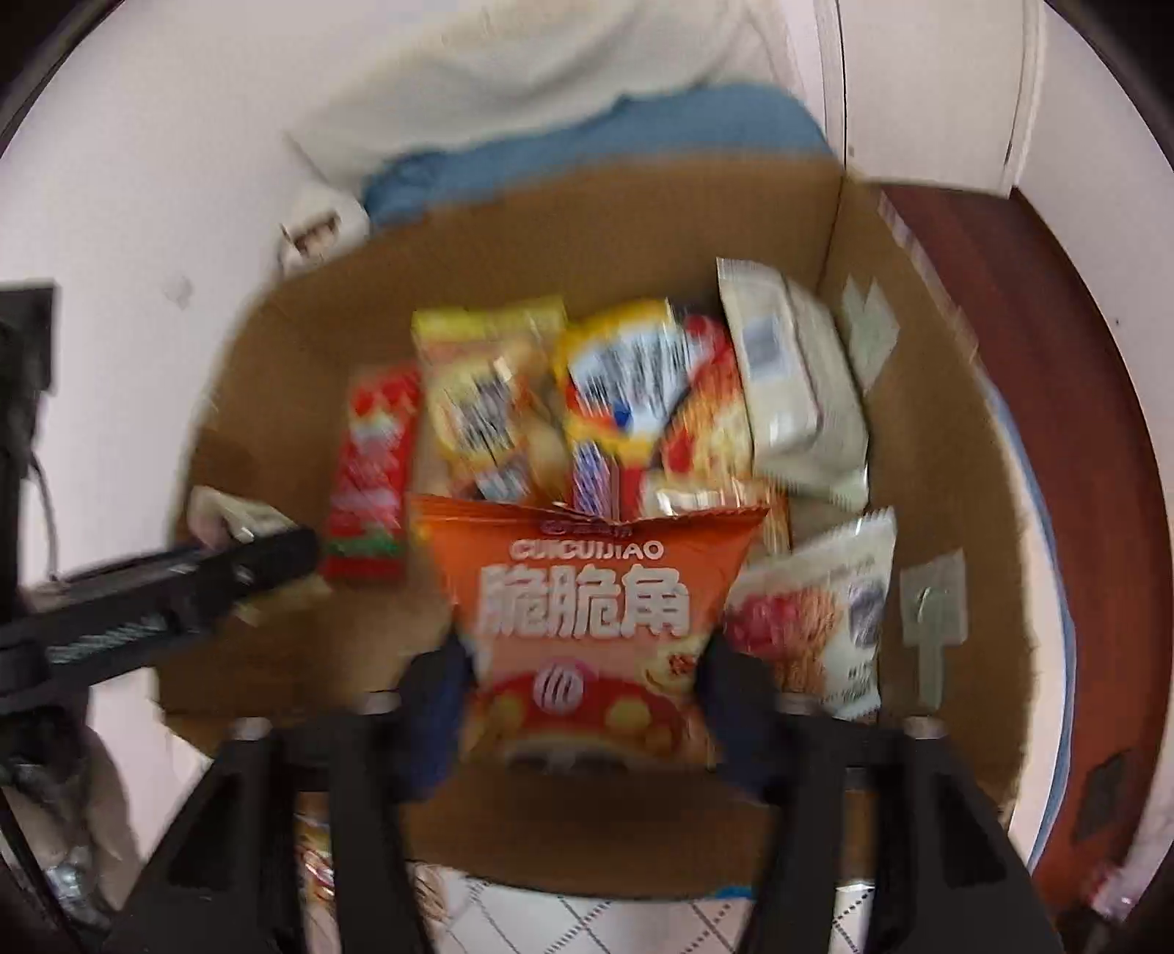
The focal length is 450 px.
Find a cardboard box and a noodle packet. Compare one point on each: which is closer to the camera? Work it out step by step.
Cardboard box: pixel (605, 236), depth ≈ 18.4 cm
Noodle packet: pixel (486, 362), depth ≈ 21.9 cm
Compare the depths: 18.4 < 21.9
Closer: cardboard box
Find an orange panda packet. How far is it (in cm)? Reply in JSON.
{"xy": [585, 621], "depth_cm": 9.3}
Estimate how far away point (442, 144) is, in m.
1.061
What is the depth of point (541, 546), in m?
0.099
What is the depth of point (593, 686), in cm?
9.0
